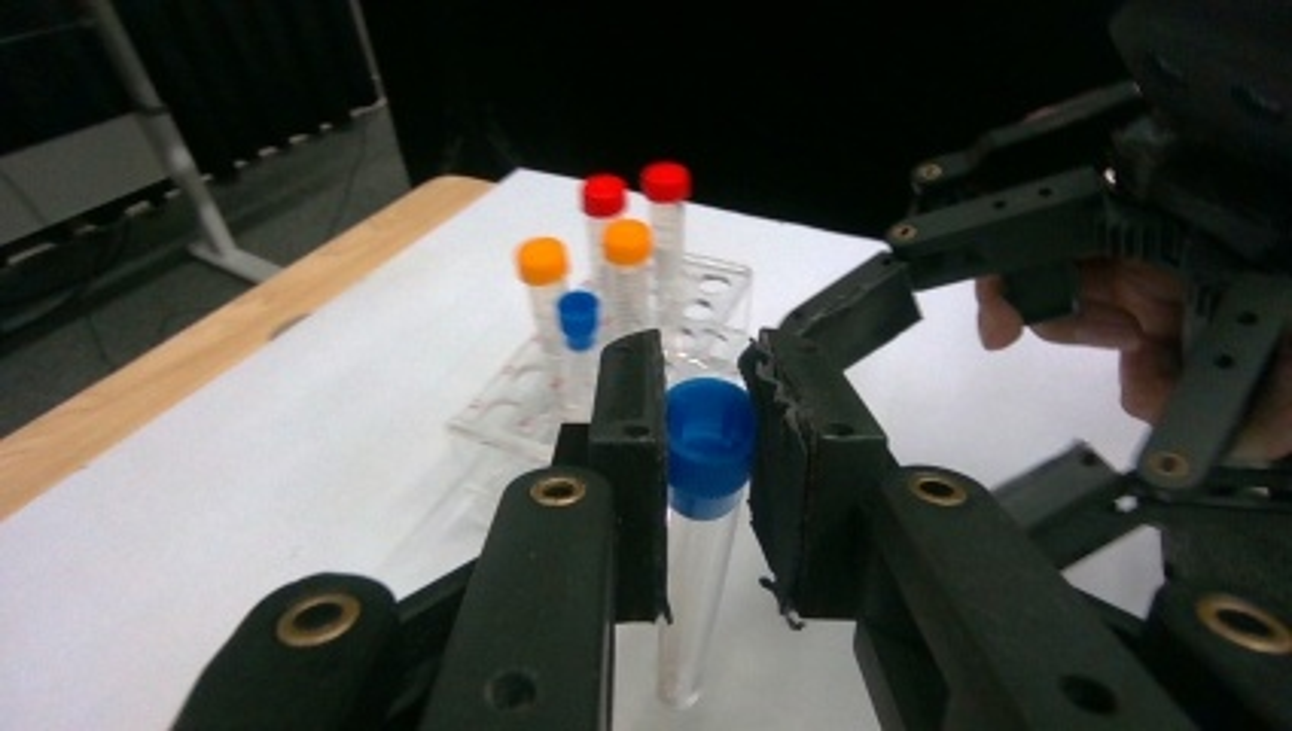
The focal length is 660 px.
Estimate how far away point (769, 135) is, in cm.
96.9
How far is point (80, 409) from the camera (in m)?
0.415
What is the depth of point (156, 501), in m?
0.332
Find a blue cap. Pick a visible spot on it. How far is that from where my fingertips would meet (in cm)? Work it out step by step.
Where the fingertips would meet: at (702, 410), depth: about 11.4 cm
Blue cap: at (711, 409), depth: about 9.5 cm
Forward = object depth - fingertip depth = 9.5 - 11.4 = -1.9 cm
Right of the fingertips: about 0.0 cm
Down from the fingertips: about -0.1 cm
Distance = sqrt(forward^2 + right^2 + down^2) = sqrt((-1.9)^2 + 0.0^2 + (-0.1)^2) = 1.9 cm
